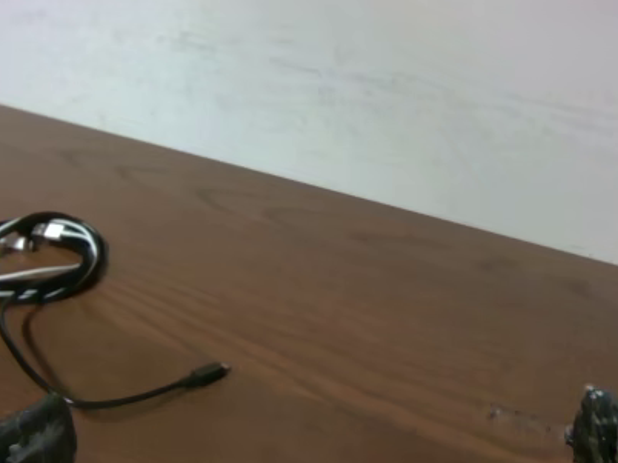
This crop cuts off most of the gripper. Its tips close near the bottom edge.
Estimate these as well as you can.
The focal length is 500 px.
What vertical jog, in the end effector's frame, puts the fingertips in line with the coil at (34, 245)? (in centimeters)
9.3 cm down
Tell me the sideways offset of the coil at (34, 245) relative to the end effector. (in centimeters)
24.9 cm left
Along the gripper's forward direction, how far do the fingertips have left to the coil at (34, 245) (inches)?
Around 13.1 in
